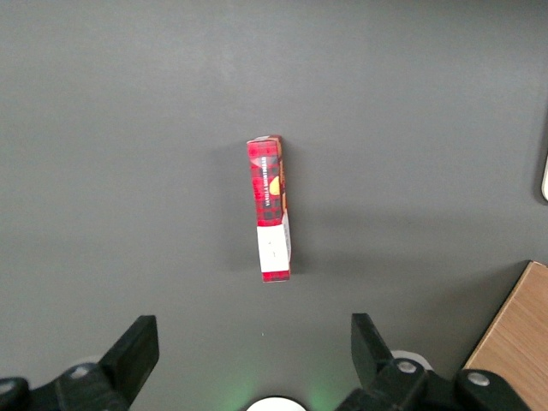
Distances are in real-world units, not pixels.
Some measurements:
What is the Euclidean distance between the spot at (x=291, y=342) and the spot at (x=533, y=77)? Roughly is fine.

0.60 meters

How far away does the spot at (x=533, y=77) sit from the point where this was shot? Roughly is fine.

0.51 meters

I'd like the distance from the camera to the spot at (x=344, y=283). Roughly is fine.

0.60 meters

